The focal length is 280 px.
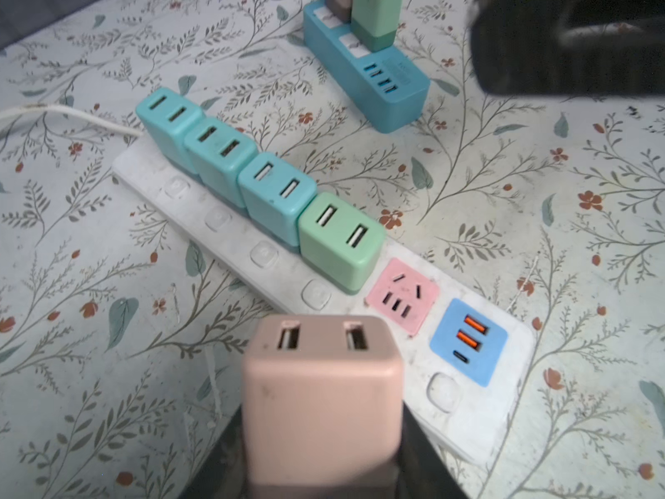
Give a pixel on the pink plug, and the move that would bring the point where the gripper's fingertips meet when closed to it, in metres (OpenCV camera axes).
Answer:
(323, 398), offset (0.003, -0.018, -0.029)

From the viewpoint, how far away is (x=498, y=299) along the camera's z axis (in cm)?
20.2

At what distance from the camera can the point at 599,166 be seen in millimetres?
251

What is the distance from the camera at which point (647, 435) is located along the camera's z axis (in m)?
0.172

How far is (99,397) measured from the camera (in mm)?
170

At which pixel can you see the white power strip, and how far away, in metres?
(474, 414), 0.147 metres

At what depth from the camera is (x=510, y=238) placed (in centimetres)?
22.2

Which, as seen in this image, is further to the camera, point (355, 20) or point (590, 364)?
point (355, 20)

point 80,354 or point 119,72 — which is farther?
point 119,72

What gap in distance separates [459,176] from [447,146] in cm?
3.1

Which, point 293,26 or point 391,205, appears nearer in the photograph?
point 391,205

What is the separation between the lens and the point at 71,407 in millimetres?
167

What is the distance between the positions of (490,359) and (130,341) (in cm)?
22.5

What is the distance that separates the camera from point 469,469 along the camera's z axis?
6.41 inches

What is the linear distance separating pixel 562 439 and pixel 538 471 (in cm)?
2.4

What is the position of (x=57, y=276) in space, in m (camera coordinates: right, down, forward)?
(-0.206, 0.019, 0.200)

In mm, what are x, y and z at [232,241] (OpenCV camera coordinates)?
(-67, -5, 183)

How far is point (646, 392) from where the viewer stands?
181 millimetres

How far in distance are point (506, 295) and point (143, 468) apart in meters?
0.252
